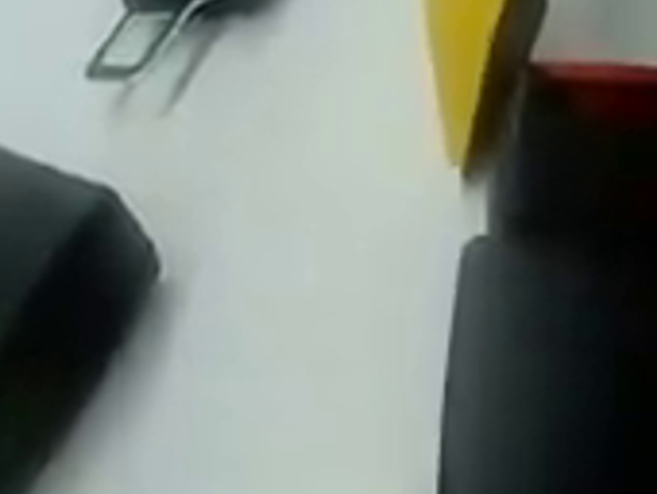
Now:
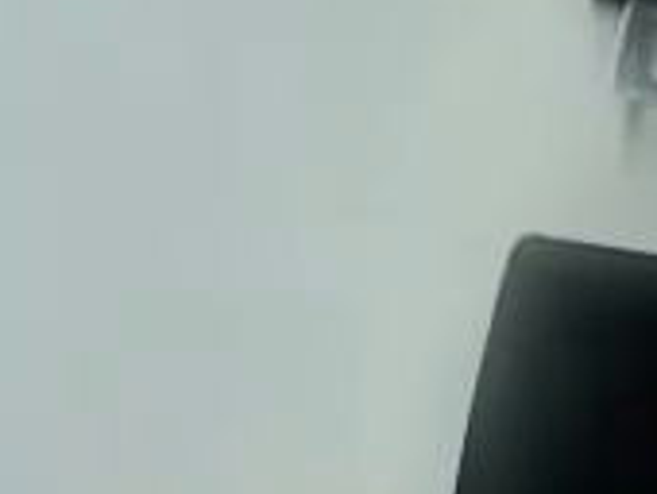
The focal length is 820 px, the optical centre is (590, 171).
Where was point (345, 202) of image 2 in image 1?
out of view
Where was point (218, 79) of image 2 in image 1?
out of view
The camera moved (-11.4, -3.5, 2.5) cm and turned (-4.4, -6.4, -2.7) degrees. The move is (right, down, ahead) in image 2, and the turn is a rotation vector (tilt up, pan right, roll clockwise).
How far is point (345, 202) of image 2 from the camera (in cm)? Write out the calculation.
Match in image 1: out of view, so can't triangulate
Estimated depth ≈ 17.6 cm
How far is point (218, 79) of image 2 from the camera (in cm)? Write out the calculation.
Match in image 1: out of view, so can't triangulate
Estimated depth ≈ 20.3 cm
